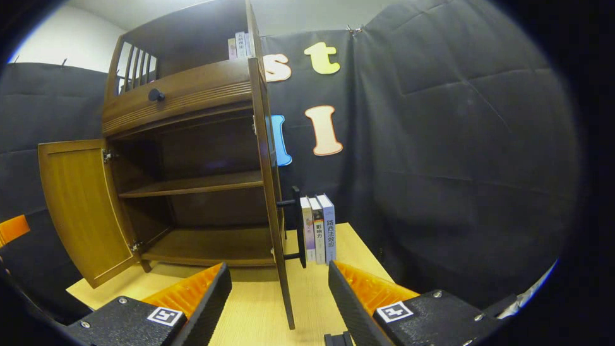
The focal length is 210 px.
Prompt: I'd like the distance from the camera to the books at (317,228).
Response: 60.7 centimeters

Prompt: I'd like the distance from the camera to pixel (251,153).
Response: 80.0 centimeters

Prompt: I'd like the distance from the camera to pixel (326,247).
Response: 60.5 centimeters

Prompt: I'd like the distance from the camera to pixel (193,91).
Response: 44.1 centimeters

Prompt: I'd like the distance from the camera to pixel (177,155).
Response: 75.8 centimeters

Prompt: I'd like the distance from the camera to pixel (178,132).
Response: 74.5 centimeters

